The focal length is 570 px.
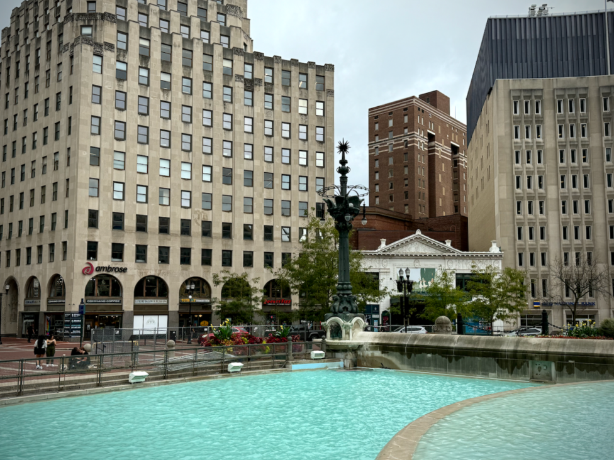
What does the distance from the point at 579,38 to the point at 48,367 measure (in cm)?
7729

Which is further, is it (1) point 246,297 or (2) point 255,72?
(2) point 255,72

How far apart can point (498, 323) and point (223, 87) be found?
1605 inches

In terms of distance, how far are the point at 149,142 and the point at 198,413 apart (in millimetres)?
47174

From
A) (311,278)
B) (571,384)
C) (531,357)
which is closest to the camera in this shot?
(571,384)

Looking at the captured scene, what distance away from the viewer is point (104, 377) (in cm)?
1924

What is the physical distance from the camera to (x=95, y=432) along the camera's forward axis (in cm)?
1280

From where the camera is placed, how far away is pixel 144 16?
201 feet

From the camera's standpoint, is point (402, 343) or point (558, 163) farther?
point (558, 163)

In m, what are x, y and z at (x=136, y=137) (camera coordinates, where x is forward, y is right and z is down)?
(57.22, -17.07, -9.31)

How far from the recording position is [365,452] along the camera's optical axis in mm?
11030

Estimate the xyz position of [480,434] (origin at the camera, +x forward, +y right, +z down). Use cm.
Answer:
(1022, 311, 366)

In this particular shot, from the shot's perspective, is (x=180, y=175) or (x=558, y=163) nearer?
(x=180, y=175)

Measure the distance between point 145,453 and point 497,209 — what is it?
216ft

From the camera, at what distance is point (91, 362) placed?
63.0 feet

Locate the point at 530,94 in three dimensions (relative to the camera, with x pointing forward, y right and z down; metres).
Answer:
(71.72, 27.93, -16.98)

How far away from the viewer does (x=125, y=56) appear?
5740 centimetres

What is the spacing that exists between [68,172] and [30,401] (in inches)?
1656

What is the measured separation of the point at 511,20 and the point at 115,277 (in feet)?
196

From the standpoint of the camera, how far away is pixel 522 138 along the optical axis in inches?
2809

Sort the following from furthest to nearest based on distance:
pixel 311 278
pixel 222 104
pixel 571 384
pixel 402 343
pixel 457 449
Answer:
pixel 222 104
pixel 311 278
pixel 402 343
pixel 571 384
pixel 457 449

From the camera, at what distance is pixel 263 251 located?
6301cm

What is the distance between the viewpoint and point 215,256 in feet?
197
